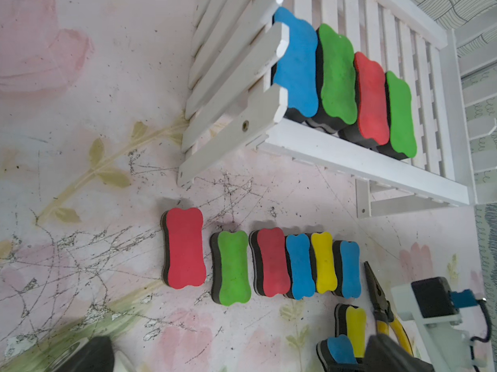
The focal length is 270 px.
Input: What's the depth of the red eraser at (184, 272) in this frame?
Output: ~0.252 m.
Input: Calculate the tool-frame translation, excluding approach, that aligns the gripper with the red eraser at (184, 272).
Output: 0.051 m to the left, then 0.083 m down.
